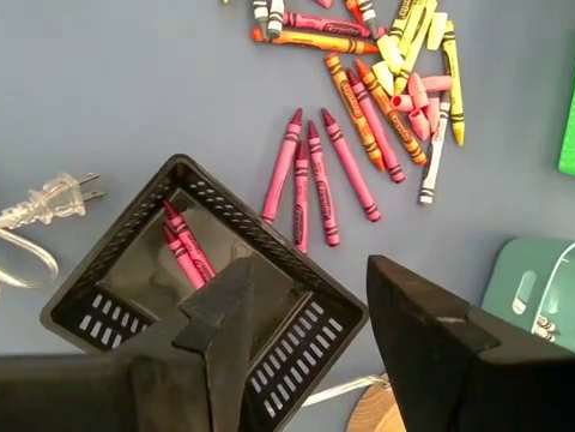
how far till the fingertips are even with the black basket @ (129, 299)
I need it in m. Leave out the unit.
0.124
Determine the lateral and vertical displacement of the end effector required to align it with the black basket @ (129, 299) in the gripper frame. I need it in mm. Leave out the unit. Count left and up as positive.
[103, -86]
